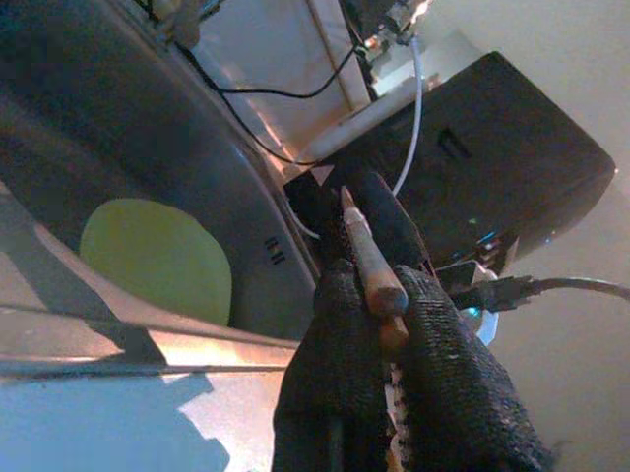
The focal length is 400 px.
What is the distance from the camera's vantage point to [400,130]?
1.827ft

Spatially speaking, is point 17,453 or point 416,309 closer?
point 416,309

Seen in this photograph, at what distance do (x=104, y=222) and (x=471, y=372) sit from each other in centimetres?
36.6

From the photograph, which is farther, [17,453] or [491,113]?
[491,113]

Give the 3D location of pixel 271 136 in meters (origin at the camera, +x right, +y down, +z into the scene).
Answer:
(-0.073, -0.160, 0.639)

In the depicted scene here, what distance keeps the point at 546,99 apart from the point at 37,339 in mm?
563

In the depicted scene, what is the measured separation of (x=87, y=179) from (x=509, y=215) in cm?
47.9

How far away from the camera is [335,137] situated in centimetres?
59.9

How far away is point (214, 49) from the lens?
1.615ft

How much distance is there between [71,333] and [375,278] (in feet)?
0.35

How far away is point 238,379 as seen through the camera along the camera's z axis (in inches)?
8.46

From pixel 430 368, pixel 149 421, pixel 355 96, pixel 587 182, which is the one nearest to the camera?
pixel 430 368

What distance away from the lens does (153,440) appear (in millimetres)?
140

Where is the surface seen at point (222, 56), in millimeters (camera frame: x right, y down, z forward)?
(-119, -228, 504)

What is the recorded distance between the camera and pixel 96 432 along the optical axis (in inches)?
4.81

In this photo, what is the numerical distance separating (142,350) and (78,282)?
0.04 metres

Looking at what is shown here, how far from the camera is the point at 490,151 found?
1.629ft

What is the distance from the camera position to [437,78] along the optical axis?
0.55m

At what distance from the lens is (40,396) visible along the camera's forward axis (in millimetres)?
112

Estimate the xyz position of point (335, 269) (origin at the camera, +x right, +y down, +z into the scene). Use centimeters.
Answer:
(0.4, 0.8, 9.0)

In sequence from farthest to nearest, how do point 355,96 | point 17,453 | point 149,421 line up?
point 355,96 → point 149,421 → point 17,453

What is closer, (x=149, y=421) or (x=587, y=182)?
(x=149, y=421)

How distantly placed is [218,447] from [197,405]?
0.79 inches
